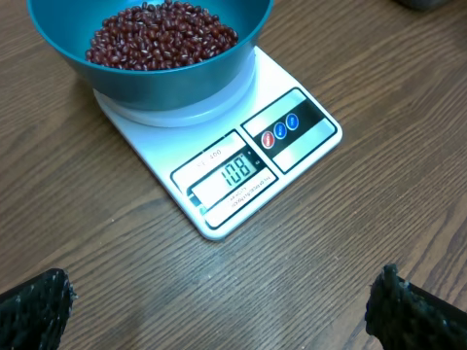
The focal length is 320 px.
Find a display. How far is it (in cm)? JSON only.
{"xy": [238, 169], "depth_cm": 25.0}
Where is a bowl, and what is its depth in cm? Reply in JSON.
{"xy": [152, 90], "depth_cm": 20.0}
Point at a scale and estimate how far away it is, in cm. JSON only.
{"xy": [226, 149], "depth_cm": 25.4}
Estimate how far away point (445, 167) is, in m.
0.278
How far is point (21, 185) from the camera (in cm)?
25.9
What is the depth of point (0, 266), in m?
0.231
